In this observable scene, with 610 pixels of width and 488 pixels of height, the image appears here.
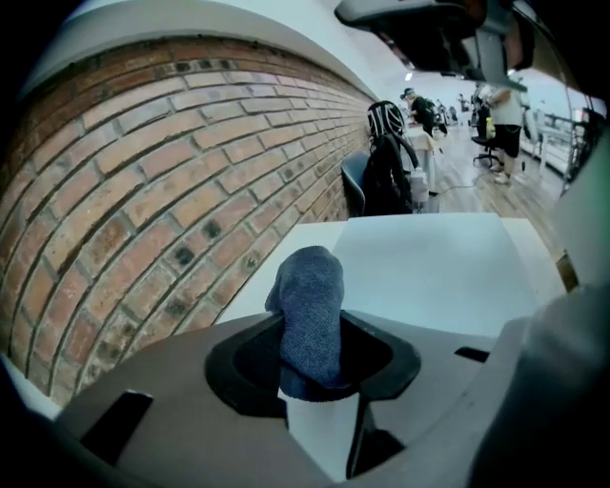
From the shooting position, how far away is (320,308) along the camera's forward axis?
3.24 inches

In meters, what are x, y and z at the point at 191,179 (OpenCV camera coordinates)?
(-0.232, -0.127, 0.228)

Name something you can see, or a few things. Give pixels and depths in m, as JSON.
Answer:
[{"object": "blue cloth", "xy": [310, 306], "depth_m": 0.083}]

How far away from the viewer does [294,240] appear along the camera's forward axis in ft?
1.293

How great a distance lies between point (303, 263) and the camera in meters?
0.097

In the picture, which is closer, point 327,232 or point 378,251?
point 378,251

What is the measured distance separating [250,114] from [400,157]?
24.53 inches

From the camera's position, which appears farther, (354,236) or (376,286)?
(354,236)

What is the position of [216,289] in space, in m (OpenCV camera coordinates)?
(-0.198, 0.101, 0.276)

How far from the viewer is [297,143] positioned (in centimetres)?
46.2

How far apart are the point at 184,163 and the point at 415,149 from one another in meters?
1.791

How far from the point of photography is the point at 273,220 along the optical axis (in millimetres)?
397

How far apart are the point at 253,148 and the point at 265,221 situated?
0.669 feet

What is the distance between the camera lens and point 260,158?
1.158ft

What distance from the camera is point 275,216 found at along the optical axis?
1.328 ft

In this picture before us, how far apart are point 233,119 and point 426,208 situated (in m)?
0.838

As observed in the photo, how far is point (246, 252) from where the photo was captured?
0.335m
